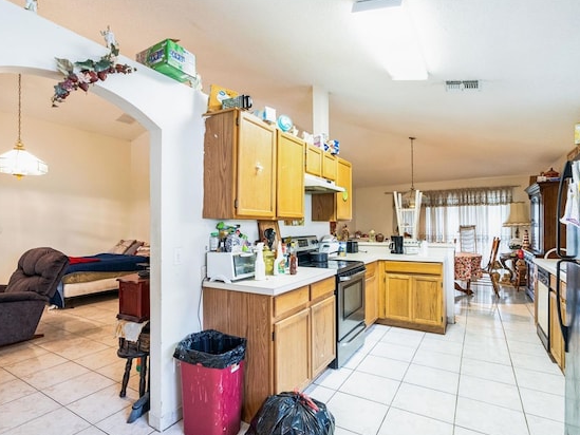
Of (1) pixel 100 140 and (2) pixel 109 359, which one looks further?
(1) pixel 100 140

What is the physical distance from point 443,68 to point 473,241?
6.36m

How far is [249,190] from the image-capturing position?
2.28 meters

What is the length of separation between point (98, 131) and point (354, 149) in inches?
214

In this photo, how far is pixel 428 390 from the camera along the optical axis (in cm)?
242

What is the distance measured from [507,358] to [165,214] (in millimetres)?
3312

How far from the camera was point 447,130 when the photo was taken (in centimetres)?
444

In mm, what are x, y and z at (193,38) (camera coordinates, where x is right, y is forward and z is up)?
(-827, 2728, 1541)

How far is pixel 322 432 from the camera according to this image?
1.64 meters

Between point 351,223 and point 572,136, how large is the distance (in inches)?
255

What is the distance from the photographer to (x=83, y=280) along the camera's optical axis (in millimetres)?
5094

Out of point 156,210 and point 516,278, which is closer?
point 156,210

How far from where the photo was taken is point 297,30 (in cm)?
238

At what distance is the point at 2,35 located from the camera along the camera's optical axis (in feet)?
4.55

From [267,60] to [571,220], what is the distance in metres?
2.63

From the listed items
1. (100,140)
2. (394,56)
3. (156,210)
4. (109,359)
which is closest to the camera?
(156,210)

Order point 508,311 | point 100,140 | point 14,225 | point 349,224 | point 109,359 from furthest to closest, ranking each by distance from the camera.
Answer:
1. point 349,224
2. point 100,140
3. point 14,225
4. point 508,311
5. point 109,359

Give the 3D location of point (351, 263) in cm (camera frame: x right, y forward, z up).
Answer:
(63, 321, -47)

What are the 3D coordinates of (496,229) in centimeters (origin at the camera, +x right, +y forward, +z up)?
(496, 757, -30)

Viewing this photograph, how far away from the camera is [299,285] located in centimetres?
222

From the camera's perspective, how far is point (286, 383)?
6.91ft

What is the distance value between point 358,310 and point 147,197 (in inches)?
235

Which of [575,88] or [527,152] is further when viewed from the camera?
[527,152]
